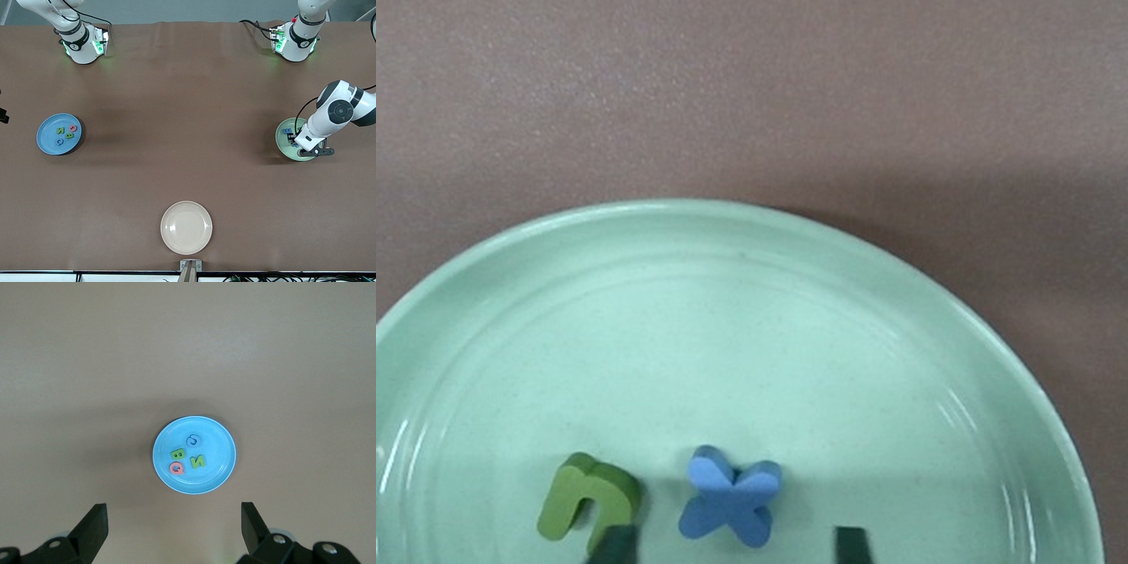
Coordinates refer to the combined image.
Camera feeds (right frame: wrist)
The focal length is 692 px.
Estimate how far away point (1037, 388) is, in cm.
14.8
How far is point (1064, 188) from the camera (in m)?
0.167
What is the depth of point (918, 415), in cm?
17.7
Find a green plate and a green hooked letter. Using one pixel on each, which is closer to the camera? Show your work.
Green plate: at (949, 338), depth ≈ 15.8 cm
Green hooked letter: at (587, 496), depth ≈ 18.7 cm
Comparison: 15.8 < 18.7
Answer: green plate
